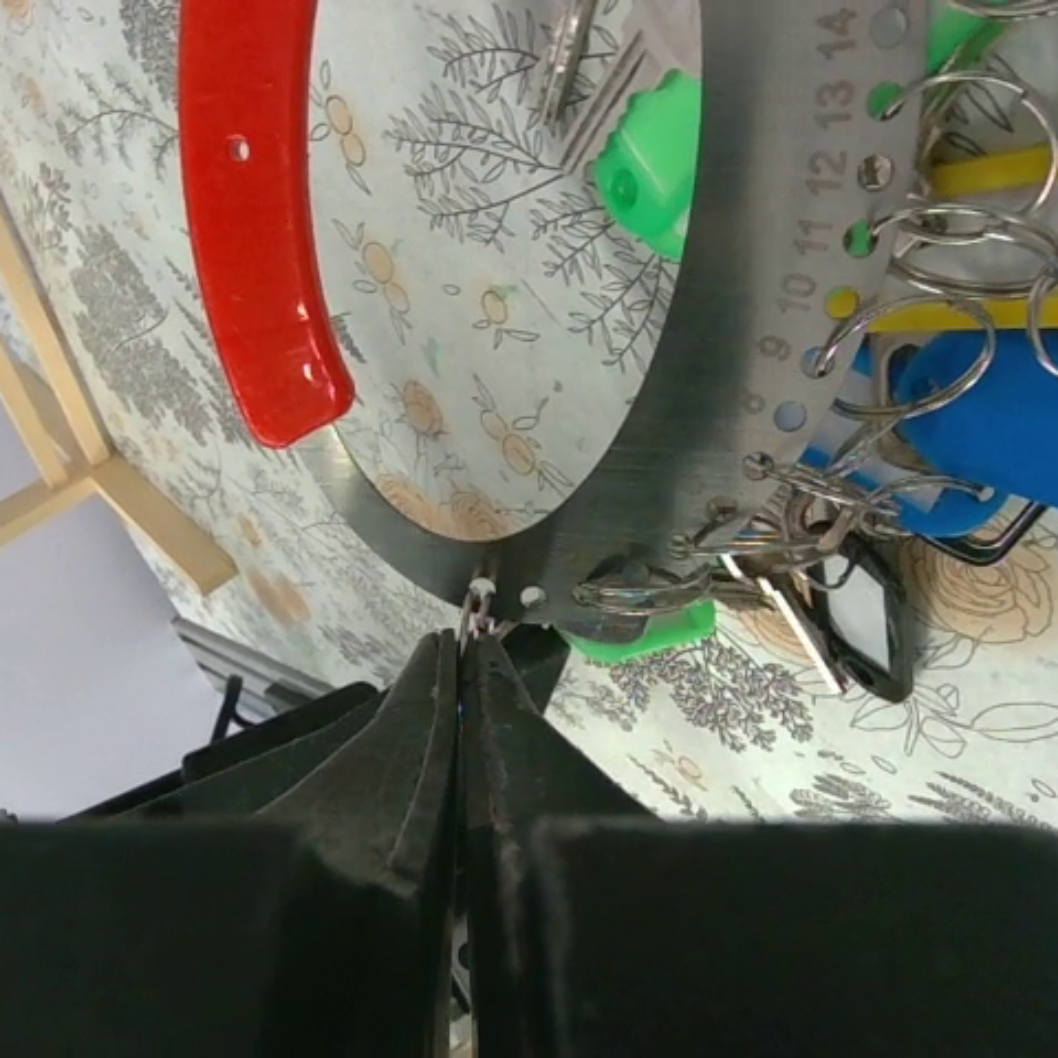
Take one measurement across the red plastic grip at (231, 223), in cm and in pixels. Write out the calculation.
Actual size ≈ 1.7 cm
Edges: (190, 228), (308, 216)
Size in pixels = √((308 - 190)² + (228 - 216)²) = 119 px
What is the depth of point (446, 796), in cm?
8.5
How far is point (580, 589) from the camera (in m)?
0.140
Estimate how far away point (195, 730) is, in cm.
81.0
